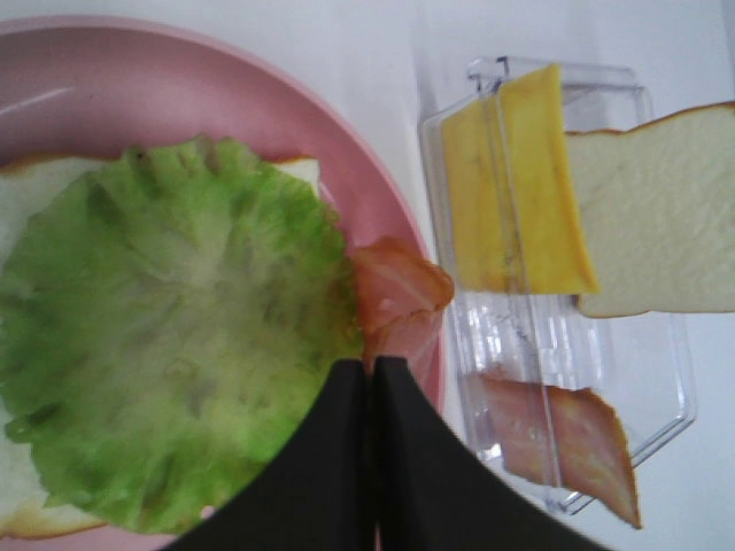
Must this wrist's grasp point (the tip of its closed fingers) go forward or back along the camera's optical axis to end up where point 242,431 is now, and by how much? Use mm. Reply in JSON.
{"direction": "forward", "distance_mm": 56}

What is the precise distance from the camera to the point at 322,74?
240 mm

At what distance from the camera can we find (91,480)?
150 mm

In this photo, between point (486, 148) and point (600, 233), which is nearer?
point (486, 148)

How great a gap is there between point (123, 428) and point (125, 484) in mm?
15

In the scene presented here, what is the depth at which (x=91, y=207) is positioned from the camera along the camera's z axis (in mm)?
154

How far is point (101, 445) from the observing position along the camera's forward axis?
152 millimetres

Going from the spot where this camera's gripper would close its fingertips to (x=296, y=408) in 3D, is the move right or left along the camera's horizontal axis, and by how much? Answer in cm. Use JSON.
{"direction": "left", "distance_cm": 2.2}

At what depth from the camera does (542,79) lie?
8.25 inches

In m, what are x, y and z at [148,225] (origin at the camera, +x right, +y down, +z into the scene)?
(-0.062, -0.007, 0.164)

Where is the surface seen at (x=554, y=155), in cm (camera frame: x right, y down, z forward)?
(6.9, -3.5, 20.8)

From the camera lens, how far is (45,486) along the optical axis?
5.68 inches

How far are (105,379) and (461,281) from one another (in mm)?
167

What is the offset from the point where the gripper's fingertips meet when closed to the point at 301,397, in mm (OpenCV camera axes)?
(-21, 17, 68)

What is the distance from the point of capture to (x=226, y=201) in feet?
0.588

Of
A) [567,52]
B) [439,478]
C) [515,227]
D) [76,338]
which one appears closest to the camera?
[439,478]

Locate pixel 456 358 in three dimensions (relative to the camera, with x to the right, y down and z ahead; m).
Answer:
(0.045, 0.053, 0.278)

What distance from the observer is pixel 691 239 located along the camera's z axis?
0.284 m

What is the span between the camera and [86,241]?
6.04 inches

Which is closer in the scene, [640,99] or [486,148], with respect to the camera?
[486,148]

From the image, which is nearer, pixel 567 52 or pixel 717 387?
pixel 567 52

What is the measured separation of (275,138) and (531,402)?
151 mm

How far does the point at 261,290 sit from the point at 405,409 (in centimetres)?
9.9

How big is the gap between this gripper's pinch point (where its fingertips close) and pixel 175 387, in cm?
7.2

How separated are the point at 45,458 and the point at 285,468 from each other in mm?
99

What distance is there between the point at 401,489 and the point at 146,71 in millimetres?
151

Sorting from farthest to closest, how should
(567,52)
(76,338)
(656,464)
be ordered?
1. (656,464)
2. (567,52)
3. (76,338)
